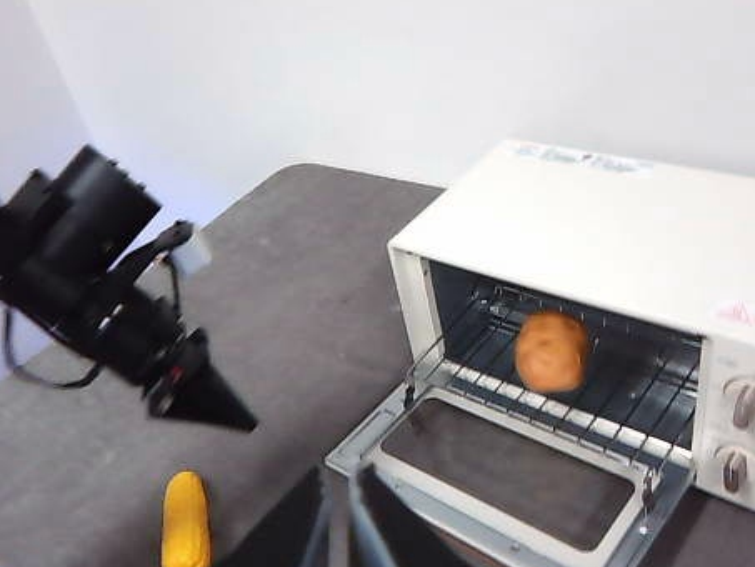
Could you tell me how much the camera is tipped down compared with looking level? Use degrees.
37
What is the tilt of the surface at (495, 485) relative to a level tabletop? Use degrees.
2
